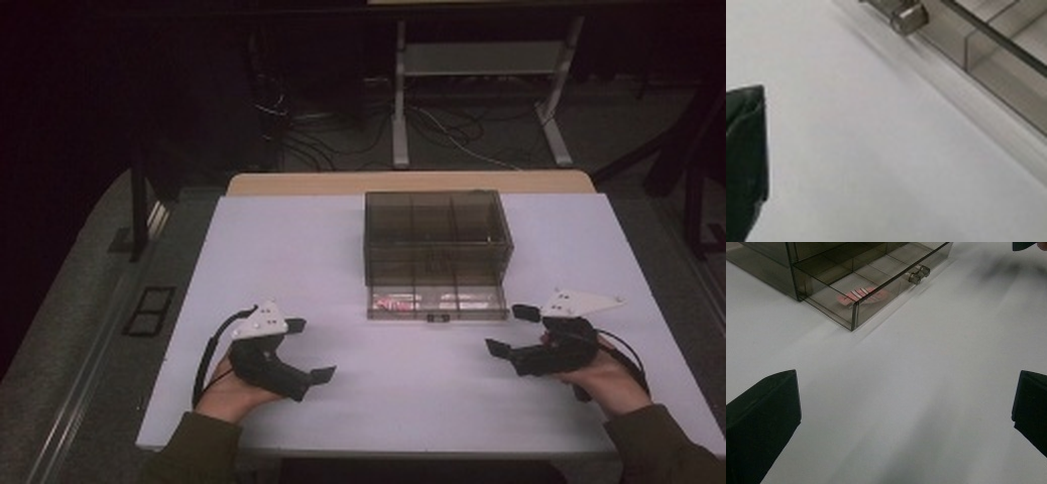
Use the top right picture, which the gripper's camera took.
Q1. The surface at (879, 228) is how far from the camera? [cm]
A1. 15.8 cm

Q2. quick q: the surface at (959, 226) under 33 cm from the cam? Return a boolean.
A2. true

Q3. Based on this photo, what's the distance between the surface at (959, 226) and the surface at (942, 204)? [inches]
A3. 0.3 in

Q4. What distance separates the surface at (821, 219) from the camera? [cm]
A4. 16.2 cm

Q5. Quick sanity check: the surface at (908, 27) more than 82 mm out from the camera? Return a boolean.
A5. true

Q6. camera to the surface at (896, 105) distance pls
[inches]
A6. 7.2 in

